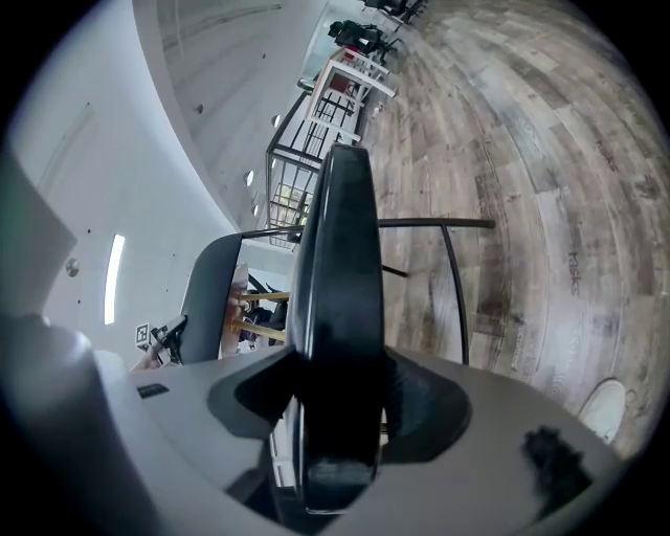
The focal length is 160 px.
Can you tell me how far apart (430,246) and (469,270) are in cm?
19.1

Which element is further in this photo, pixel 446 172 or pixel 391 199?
pixel 391 199

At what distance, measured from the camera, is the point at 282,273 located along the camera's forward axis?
17.911ft

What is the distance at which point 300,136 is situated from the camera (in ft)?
5.734

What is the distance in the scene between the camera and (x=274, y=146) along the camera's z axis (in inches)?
58.85

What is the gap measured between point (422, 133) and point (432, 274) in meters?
0.833

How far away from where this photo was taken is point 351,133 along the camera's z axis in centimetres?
161.4

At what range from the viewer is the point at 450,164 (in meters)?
0.517

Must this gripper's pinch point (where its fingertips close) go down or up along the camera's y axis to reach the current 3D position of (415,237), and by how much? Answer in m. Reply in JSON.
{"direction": "up", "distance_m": 0.190}

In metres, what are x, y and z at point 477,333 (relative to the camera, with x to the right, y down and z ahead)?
(0.404, 0.192, 0.350)

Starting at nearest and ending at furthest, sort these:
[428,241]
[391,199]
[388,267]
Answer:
[428,241]
[388,267]
[391,199]

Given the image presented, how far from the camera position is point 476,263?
1.307 ft

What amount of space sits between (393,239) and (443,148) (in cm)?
52.1

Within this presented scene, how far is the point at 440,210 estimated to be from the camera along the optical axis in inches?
21.90

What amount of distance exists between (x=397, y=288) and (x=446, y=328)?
29.0cm

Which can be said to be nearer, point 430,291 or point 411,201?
point 430,291

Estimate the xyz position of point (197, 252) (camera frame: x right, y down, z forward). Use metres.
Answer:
(-4.522, -0.467, 4.037)

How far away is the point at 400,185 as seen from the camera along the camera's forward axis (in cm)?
81.8

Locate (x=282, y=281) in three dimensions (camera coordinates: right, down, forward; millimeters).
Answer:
(-2016, 488, 5411)

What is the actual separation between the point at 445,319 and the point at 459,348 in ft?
0.337

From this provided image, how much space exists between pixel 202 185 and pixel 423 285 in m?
3.387

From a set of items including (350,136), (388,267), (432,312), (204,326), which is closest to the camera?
(204,326)

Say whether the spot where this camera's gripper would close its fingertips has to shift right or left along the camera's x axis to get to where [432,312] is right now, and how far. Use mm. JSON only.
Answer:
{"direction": "right", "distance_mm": 346}

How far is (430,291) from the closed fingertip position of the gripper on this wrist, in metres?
0.557

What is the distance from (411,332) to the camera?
0.569 m

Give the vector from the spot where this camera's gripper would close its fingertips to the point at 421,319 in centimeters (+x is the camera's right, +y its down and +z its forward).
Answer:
(32.2, 14.7, 43.9)

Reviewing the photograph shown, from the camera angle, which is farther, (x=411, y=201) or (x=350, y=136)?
(x=350, y=136)
